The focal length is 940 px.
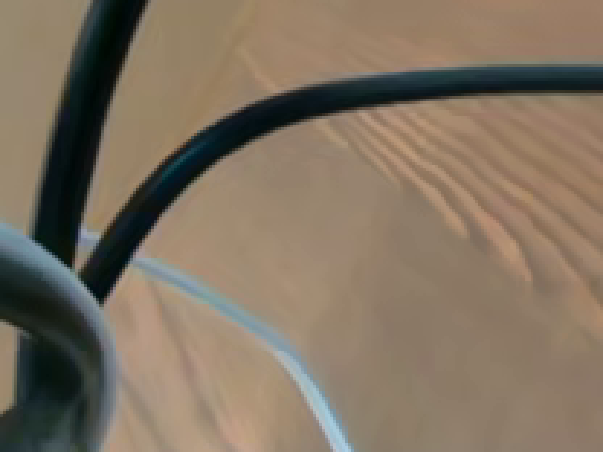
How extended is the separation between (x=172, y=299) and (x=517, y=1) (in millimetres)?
380

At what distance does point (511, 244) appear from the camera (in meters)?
0.446

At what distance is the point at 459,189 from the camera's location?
0.498 meters

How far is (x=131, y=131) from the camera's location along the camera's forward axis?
88.1cm

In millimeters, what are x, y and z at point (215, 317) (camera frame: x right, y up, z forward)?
(-57, -63, 688)

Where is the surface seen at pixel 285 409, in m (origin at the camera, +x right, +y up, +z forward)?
(-0.007, -0.105, 0.563)

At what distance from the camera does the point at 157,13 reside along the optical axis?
0.847 meters

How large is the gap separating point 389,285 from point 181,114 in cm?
42.5

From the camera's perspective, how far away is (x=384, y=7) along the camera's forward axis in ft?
2.149

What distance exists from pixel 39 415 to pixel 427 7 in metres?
0.546

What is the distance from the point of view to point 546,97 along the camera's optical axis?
1.526 ft

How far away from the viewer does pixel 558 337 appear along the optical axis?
1.309 feet

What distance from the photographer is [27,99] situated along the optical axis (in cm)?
84.1

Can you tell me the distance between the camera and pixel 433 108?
55.0 centimetres

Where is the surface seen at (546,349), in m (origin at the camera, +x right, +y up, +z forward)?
(0.106, -0.053, 0.401)

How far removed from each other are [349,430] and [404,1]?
29.3 centimetres

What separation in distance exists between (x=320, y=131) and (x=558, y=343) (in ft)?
1.002
